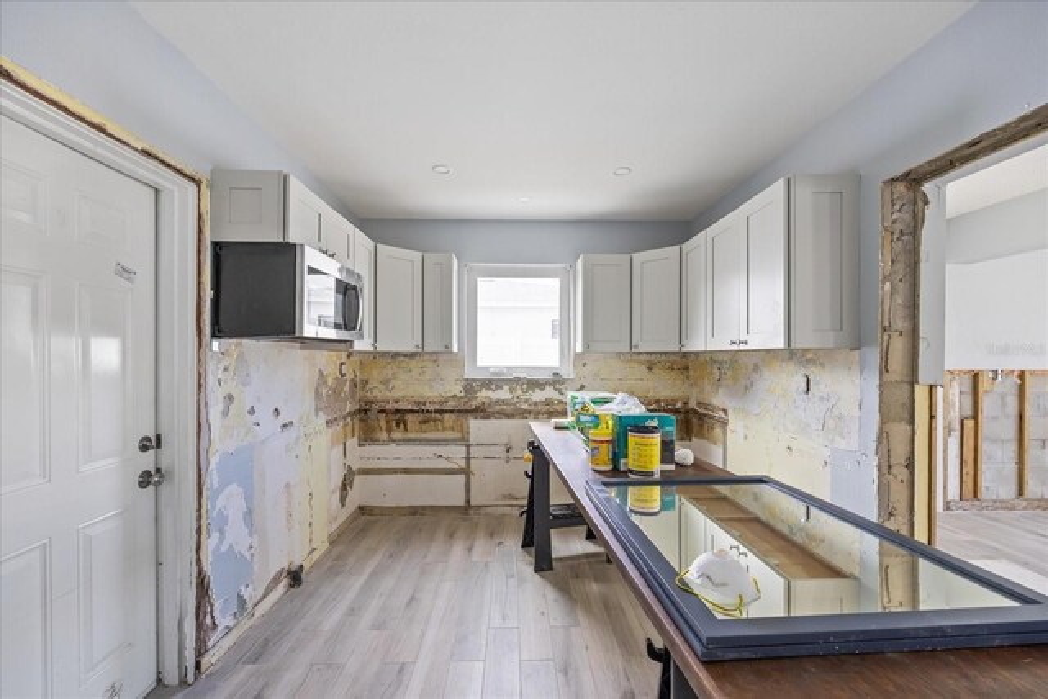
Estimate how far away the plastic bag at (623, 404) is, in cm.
278.7
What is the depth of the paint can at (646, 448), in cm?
200.2
